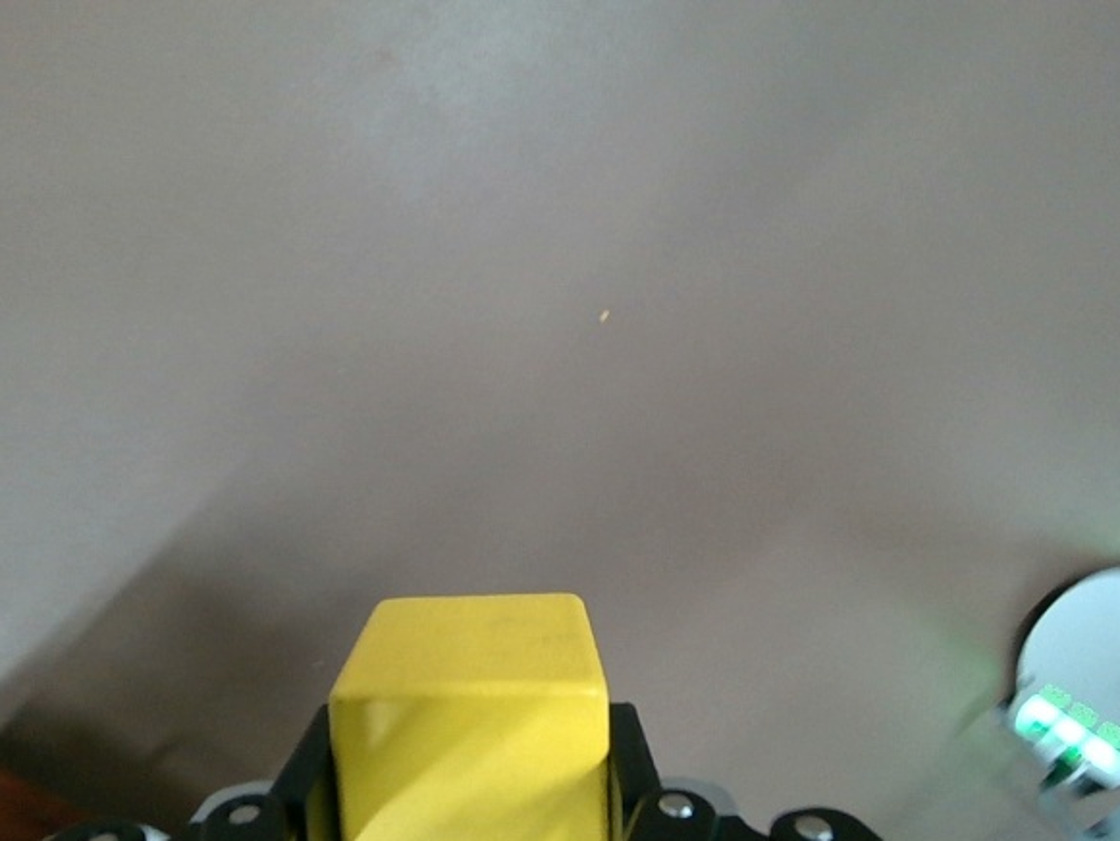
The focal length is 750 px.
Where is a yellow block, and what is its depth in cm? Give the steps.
Pixel: (469, 703)
Endpoints: (336, 765), (605, 757)
Size in pixels = √((605 - 336)² + (765 - 757)²) = 269 px
Physical size ≈ 4.7 cm
Distance = focal length × physical size / size in pixels = 750 × 4.7 / 269 = 13.1 cm
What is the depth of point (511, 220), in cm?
46.1
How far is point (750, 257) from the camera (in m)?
0.492
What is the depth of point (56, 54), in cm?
39.7
